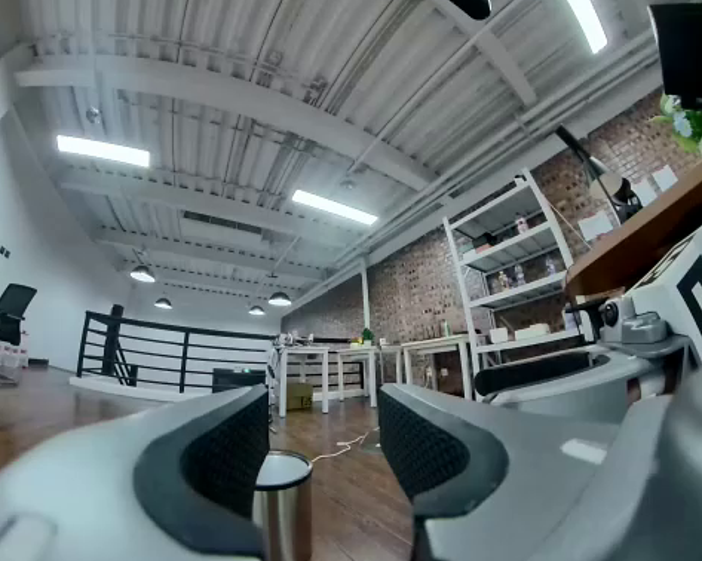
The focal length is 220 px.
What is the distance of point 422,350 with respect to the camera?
2515mm

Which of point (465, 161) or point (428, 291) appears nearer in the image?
point (465, 161)

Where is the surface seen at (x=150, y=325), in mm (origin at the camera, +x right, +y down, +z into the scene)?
(-2577, 605, 2219)

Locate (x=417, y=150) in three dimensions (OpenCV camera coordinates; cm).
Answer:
(89.4, -167.6, 264.1)

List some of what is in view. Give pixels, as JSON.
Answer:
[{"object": "basket", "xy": [287, 514]}]

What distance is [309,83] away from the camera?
175.5 cm

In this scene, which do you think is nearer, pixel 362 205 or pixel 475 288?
pixel 475 288

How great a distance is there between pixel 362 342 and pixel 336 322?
84.24 inches

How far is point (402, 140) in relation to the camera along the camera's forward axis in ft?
8.150

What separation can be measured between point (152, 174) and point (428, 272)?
436.1 cm

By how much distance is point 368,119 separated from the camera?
2.203m

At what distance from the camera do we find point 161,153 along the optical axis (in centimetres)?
207.9

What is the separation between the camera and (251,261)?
5014mm

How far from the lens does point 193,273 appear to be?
5.567 meters

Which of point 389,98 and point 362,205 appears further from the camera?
point 362,205

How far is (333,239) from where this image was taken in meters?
4.098

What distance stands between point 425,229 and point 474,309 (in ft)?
4.964

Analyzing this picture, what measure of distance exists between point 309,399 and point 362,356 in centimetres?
96.4
